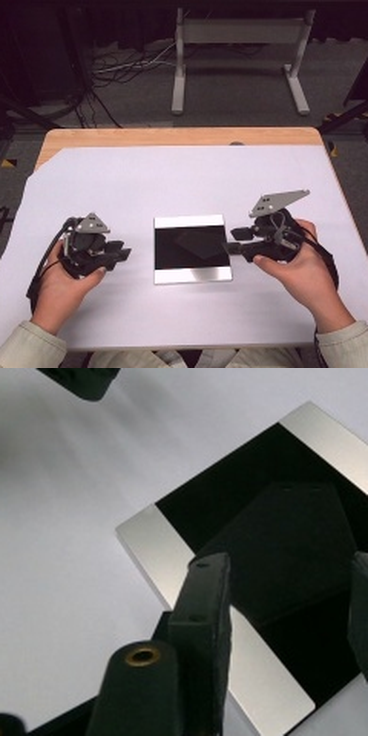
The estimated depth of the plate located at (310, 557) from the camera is 22.2 cm.
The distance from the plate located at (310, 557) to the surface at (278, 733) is 9.3 cm.
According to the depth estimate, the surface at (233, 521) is 24.7 cm from the camera.
